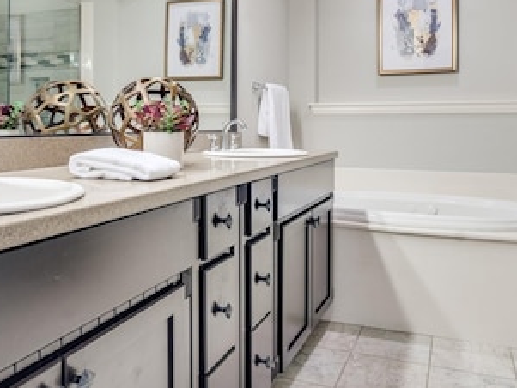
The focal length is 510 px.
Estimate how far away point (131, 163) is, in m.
1.163
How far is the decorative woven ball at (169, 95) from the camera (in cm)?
177.0
